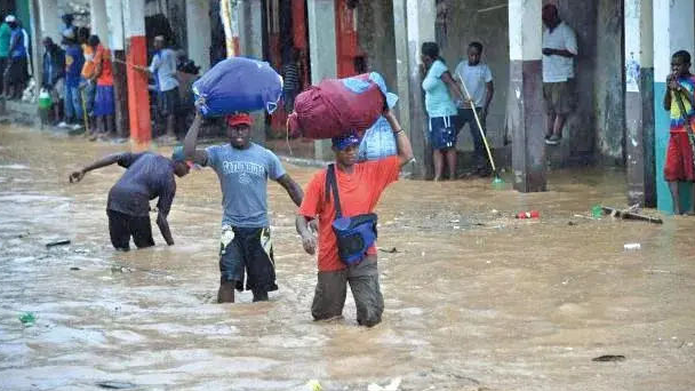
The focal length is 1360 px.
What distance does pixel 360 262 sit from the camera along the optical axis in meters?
7.72

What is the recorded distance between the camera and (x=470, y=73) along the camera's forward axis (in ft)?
53.7

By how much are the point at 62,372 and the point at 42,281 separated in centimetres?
325

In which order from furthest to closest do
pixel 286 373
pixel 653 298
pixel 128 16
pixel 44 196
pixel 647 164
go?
pixel 128 16
pixel 44 196
pixel 647 164
pixel 653 298
pixel 286 373

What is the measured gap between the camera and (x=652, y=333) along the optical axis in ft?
24.9

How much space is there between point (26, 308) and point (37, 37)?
1853cm

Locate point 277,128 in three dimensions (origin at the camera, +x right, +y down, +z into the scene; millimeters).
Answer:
(-1136, -1081, 21925)

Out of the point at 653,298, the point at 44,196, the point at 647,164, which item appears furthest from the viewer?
the point at 44,196

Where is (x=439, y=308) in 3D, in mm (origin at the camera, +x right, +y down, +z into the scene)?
(590, 721, 8686)

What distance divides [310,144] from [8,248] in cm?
898

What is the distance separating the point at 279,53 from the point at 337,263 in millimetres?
14447

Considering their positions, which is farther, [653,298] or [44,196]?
[44,196]

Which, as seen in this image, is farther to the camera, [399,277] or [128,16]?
[128,16]

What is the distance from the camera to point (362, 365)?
23.2 ft

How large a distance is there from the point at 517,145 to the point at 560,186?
686 millimetres

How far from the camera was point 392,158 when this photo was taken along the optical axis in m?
7.76

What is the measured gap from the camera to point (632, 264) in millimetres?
9910

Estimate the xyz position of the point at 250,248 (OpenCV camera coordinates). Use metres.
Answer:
(-0.61, 0.34, 8.63)

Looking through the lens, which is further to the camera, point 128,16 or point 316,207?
point 128,16

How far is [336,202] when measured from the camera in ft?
25.1

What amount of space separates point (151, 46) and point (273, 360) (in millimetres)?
16729

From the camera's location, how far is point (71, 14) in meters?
26.3

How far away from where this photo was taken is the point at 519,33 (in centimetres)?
1462
